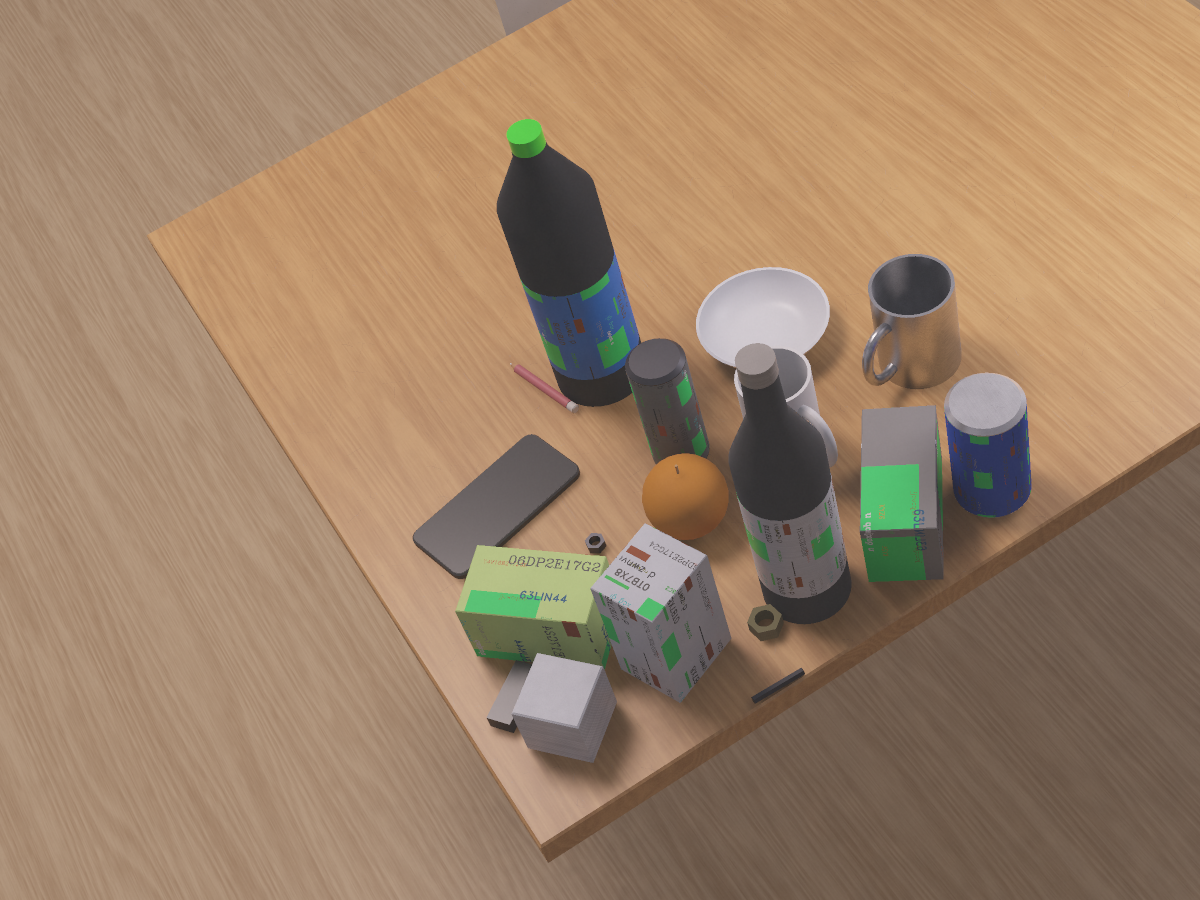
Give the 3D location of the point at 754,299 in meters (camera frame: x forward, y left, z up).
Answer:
(1.833, -0.148, 0.144)

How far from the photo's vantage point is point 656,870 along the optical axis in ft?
8.185

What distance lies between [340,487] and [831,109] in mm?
645

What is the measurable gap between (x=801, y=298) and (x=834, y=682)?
0.928m

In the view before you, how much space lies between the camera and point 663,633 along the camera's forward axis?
1.512m

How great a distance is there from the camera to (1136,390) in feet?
5.521

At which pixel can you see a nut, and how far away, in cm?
(762, 615), 161.4 cm

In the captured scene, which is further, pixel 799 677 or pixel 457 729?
pixel 457 729

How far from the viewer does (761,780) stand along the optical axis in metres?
2.543

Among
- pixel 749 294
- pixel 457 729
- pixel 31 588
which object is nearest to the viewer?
pixel 749 294

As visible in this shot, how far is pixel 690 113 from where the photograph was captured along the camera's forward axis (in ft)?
6.644

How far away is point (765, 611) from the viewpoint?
160.9 cm

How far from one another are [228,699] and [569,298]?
4.371ft

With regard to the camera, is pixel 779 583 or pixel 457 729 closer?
pixel 779 583

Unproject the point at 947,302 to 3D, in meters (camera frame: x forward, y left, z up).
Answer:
(1.664, -0.302, 0.128)

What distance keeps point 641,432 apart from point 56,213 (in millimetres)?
2129

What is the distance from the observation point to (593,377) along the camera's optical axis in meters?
1.769

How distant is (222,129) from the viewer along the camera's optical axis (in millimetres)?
3622
